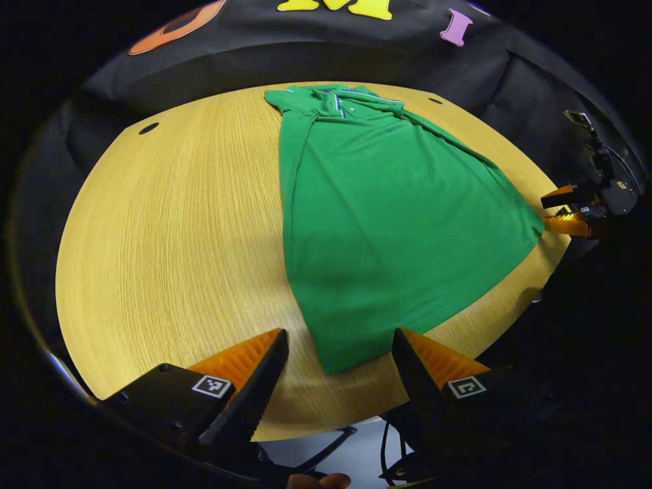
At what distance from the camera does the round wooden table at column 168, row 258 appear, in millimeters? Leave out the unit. 156
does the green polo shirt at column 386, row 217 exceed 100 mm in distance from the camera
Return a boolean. true
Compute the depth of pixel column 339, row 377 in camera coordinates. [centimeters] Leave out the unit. 12.2
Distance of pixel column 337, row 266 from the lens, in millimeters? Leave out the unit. 165
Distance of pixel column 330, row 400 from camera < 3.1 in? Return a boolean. false
